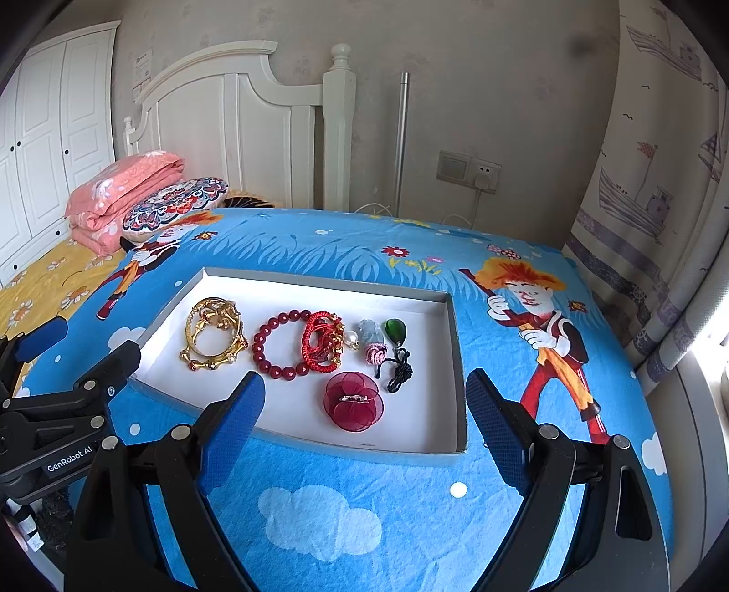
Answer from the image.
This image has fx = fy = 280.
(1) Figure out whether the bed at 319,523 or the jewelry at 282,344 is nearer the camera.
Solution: The bed is closer to the camera.
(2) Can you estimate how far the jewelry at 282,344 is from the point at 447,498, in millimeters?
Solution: About 198 mm, straight-line.
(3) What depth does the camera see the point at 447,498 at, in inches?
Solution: It's roughly 6.2 in from the lens.
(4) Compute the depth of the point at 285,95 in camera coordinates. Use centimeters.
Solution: The point at 285,95 sits about 68.7 cm away.
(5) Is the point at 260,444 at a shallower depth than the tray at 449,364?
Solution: Yep
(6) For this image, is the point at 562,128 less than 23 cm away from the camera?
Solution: Nope
